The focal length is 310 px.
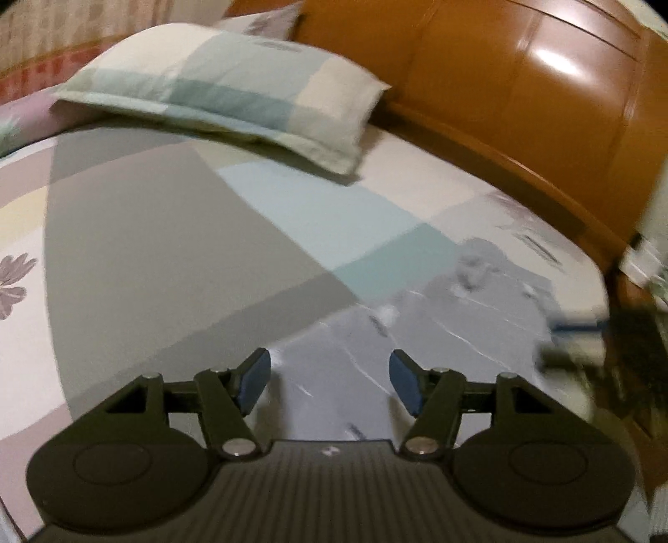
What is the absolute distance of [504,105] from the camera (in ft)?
1.669

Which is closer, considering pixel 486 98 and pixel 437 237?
pixel 437 237

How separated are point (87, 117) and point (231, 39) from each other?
382 millimetres

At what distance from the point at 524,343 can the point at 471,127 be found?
53.5cm

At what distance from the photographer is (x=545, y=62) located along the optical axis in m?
0.409

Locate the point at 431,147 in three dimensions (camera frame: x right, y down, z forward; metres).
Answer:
(0.235, -0.314, 0.655)

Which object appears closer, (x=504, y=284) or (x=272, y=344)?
(x=272, y=344)

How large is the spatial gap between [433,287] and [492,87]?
1.789ft

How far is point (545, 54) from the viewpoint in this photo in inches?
15.79

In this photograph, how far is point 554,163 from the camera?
1.558 feet

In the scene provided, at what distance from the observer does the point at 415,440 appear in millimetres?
61

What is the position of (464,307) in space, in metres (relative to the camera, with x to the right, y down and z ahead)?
(0.125, 0.024, 0.272)

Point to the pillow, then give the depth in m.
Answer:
(225, 84), 0.409 m

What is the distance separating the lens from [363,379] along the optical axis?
0.661ft

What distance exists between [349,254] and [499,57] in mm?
605

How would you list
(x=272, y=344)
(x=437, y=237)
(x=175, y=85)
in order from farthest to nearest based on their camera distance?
1. (x=175, y=85)
2. (x=437, y=237)
3. (x=272, y=344)

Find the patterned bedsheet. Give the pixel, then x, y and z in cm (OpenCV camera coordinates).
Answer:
(166, 233), at (-16.1, -4.7, 27.5)

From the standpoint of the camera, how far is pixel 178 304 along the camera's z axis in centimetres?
22.0

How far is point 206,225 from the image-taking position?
29.6cm
